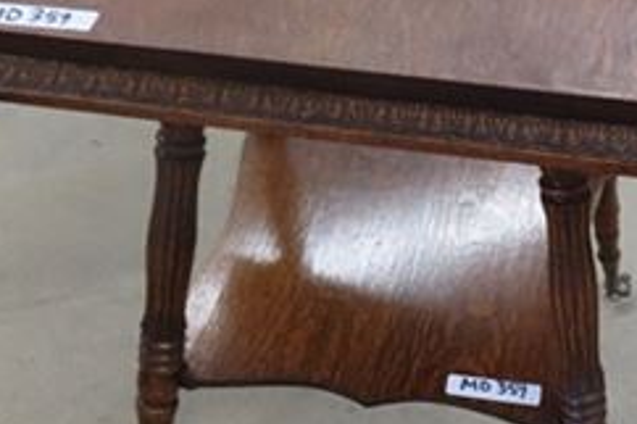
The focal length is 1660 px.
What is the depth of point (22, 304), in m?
1.90
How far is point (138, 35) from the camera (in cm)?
122.2
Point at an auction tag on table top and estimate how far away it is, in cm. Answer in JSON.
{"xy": [32, 17], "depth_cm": 123.9}
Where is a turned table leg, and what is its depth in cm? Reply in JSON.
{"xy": [583, 388], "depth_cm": 141.8}
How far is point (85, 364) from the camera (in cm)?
182.7
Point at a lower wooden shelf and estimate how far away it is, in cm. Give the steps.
Location: (377, 277)
Endpoints: (201, 264), (546, 293)
Apparent size = √((546 - 201)² + (293 - 264)²) = 346 px
True size ≈ 33.6 cm
Distance from the camera = focal length · true size / apparent size = 1660 · 33.6 / 346 = 161.2 cm
